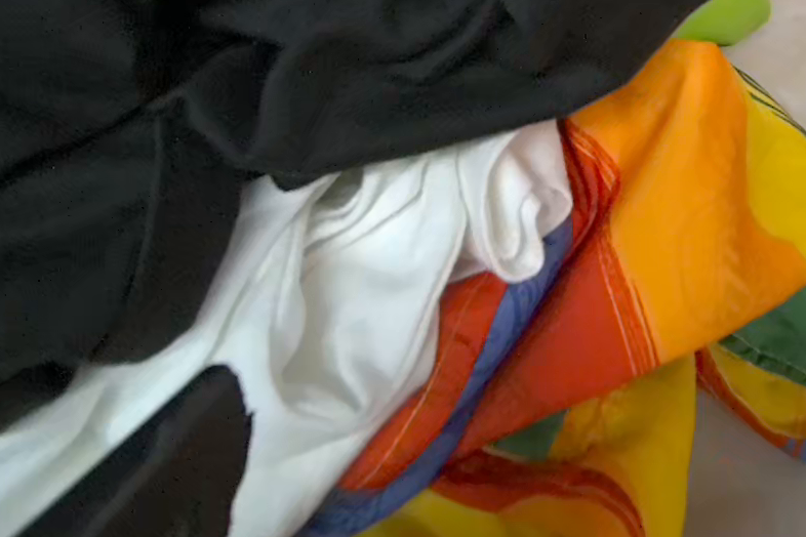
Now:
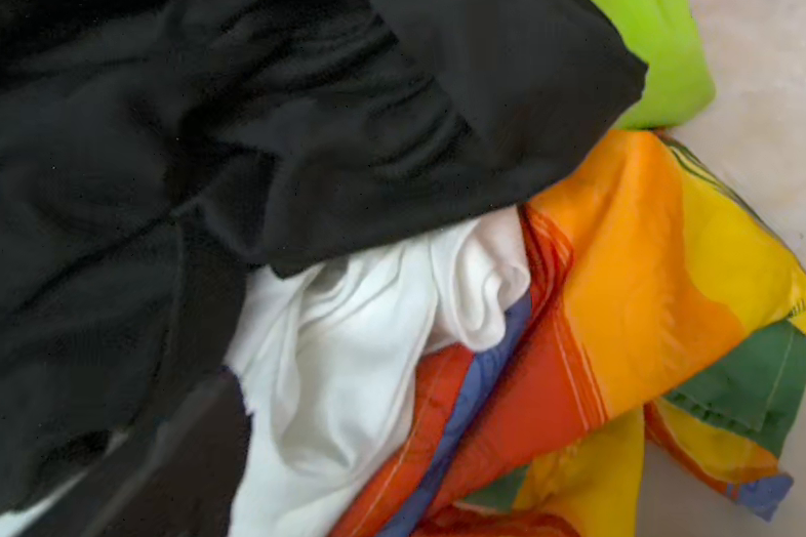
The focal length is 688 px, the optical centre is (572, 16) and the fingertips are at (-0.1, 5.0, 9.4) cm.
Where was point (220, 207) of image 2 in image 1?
[206, 103]
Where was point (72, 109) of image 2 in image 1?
out of view
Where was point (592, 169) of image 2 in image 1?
[646, 82]
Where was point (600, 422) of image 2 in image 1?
[650, 367]
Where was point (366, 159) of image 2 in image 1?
[383, 53]
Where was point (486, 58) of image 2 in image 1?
out of view
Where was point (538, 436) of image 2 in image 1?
[580, 379]
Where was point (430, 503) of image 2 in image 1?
[454, 448]
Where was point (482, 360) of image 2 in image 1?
[516, 292]
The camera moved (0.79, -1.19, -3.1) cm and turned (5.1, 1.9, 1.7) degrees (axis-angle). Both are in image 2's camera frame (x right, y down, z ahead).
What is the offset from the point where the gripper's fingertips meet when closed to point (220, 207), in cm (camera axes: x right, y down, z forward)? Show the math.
Match in image 1: (206, 103)
Lens distortion: small
With the camera's turn undone = (206, 103) rotated by (-5.1, -1.9, -1.7) degrees = (174, 180)
Shift in x = 174 - 220 = -46 px
Pixels from centre = 174 - 572 = -398 px
Depth = (focal length * move right - pixels from centre * move ahead) / shift = (688 * 0.79 - (-398) * (-3.1)) / (-46) = (543.52 - 1233.8) / (-46) = -690.28 / (-46) = 15.0 cm
Right of the camera ≈ -7.8 cm
Down from the camera ≈ 3.9 cm
Offset = (right, down, depth) - fingertips = (-7.8, 3.9, 15.0) - (-0.1, 5.0, 9.4) = (-7.7, -1.1, 5.6) cm
Between the fingers? no
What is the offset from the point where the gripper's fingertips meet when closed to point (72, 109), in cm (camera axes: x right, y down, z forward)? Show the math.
Match in image 1: out of view, so can't triangulate
Depth by eye ≈ 13.3 cm
Right of the camera = (x - centre x) * depth / focal length = (72 - 572) * 13.3 / 688 = -9.7 cm
Down from the camera = (y - centre y) * depth / focal length = (109 - 16) * 13.3 / 688 = 1.8 cm
Offset = (right, down, depth) - fingertips = (-9.7, 1.8, 13.3) - (-0.1, 5.0, 9.4) = (-9.6, -3.2, 3.9) cm
Between the fingers? no
